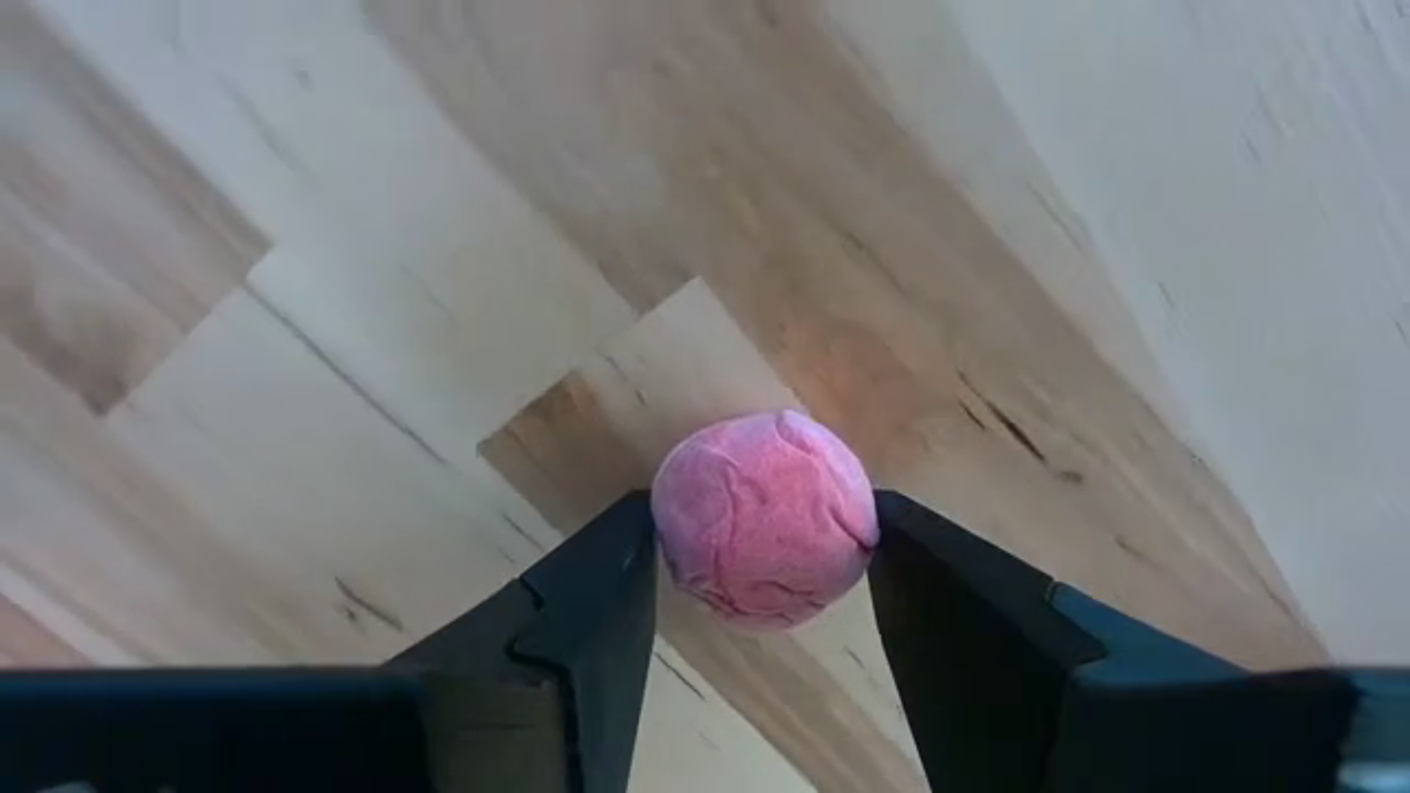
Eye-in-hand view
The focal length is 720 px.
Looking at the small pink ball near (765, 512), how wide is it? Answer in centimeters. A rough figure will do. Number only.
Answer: 3
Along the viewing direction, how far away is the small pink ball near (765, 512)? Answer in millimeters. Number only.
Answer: 94
